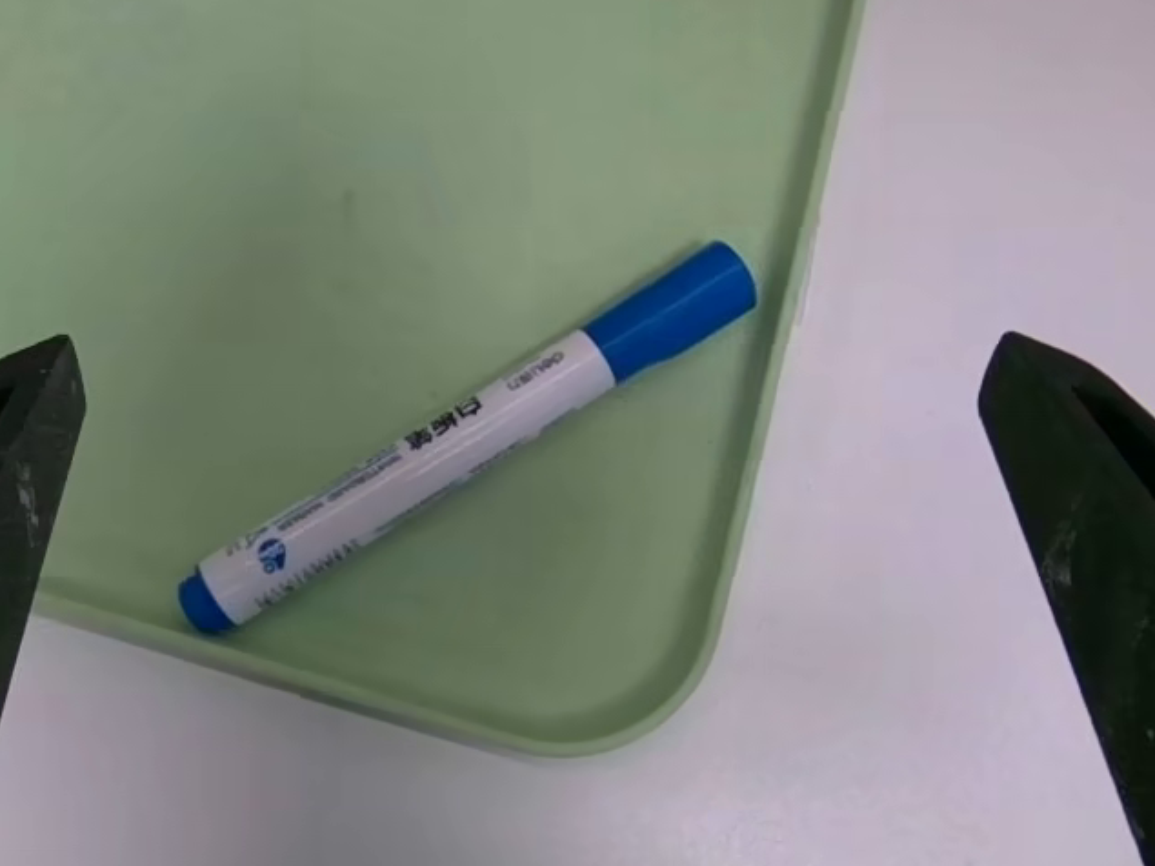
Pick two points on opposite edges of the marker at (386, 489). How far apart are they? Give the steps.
Physical span ≈ 14.5 cm
Edges: (184, 615), (749, 265)
Span in the image = sqrt((749 - 184)^2 + (615 - 265)^2) = 665 px
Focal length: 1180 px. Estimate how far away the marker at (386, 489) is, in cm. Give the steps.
Distance from the camera = focal length * physical span / span in the image = 1180 * 14.5 / 665 = 25.7 cm
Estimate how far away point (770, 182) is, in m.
0.282
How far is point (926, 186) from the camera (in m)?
0.280
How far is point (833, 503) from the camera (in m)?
0.264
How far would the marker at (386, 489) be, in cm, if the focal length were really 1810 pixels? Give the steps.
Distance from the camera = focal length * physical span / span in the image = 1810 * 14.5 / 665 = 39.5 cm
